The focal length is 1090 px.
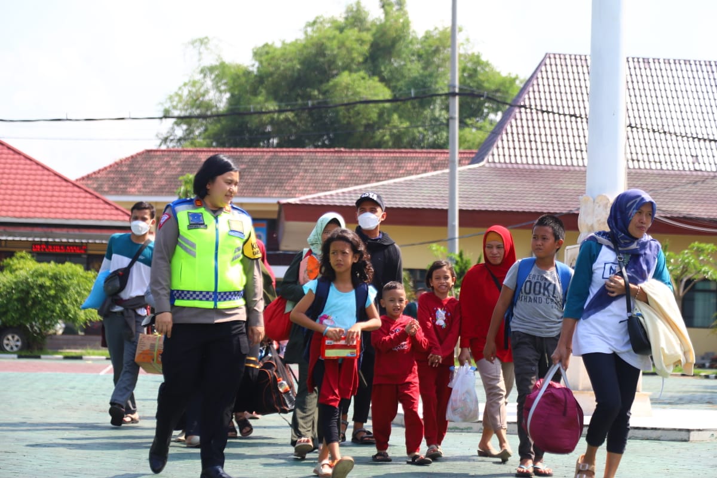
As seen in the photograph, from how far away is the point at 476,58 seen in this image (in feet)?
200

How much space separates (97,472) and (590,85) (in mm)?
7032

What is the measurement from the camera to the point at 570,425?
668 cm

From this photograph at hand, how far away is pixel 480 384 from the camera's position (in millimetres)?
19031

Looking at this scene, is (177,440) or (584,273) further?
(177,440)

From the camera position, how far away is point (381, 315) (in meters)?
8.51

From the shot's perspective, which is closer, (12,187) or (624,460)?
(624,460)

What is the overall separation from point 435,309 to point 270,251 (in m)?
27.9

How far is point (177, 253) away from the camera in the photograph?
6.48 m

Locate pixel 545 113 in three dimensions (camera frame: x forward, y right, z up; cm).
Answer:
(3416, 583, 391)

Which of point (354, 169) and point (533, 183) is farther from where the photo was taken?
point (354, 169)

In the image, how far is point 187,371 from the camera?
648cm

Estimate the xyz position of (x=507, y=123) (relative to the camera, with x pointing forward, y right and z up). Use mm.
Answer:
(33500, 4567, 3542)

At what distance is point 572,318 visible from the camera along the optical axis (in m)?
6.78

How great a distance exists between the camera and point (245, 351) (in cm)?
659

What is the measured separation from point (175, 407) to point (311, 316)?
122 centimetres

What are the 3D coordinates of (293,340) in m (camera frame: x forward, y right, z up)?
(8.49, -0.50, -0.79)

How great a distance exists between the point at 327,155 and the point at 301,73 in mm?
16513

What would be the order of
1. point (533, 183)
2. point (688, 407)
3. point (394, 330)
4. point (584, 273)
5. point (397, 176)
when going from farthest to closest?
point (397, 176), point (533, 183), point (688, 407), point (394, 330), point (584, 273)

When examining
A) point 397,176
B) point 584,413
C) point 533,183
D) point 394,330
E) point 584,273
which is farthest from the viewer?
point 397,176

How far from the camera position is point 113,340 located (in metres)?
10.3

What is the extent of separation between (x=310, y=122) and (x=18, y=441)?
159ft

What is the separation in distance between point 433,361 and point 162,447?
2392 millimetres
